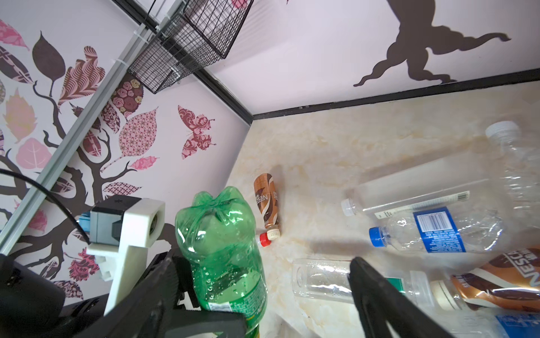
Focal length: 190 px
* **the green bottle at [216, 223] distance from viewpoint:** 14.0 cm
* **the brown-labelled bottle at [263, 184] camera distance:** 51.3 cm
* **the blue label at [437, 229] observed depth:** 26.3 cm
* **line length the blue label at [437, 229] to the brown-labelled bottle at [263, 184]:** 34.9 cm
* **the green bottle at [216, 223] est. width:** 5.6 cm
